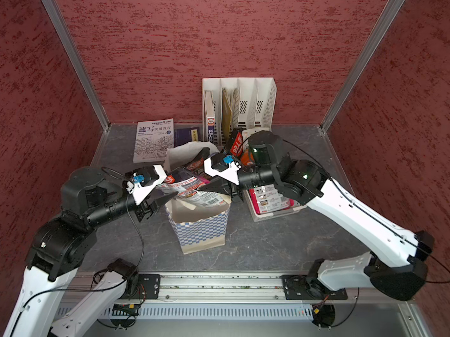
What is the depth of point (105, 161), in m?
1.088
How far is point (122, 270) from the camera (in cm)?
65.2
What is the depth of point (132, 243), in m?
0.844
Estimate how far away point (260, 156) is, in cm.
48.6
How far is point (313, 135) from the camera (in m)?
1.196
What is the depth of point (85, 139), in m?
1.073
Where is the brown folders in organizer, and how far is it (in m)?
(230, 105), 0.986 m
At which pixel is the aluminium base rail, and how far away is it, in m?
(177, 289), 0.765 m
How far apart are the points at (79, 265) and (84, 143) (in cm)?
77.3
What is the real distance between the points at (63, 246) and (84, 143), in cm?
79.3
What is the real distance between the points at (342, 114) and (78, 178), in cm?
117.8
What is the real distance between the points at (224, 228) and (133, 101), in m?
0.783
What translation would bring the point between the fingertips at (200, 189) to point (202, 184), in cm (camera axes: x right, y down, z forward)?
0.4, -1.6, -1.6
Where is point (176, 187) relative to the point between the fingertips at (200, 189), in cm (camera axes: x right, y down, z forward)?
-5.9, -0.9, -2.3
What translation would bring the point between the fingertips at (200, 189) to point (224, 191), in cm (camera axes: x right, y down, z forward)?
6.0, -0.1, -3.2
